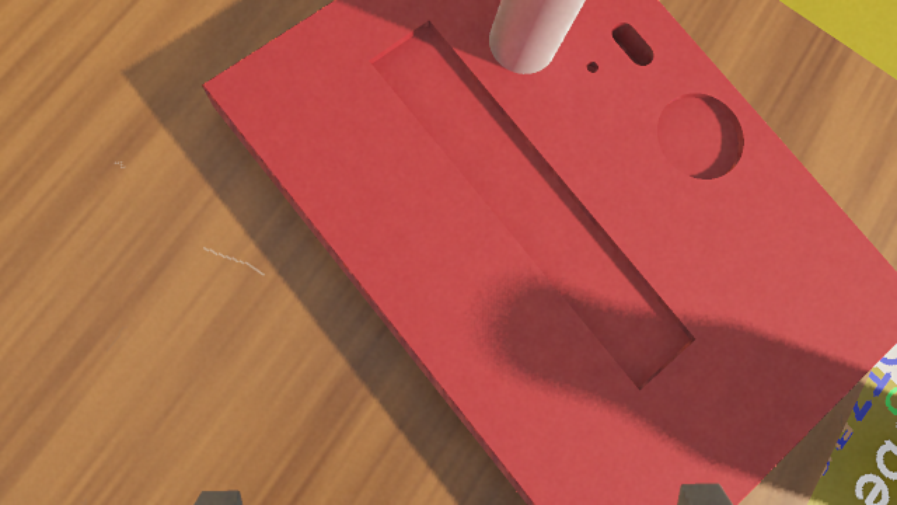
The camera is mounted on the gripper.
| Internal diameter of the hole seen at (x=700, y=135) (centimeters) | 3.2 centimeters |
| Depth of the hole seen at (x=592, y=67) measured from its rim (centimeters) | 0.3 centimeters |
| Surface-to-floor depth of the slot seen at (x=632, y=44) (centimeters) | 1.1 centimeters |
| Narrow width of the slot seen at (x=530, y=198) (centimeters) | 2.6 centimeters |
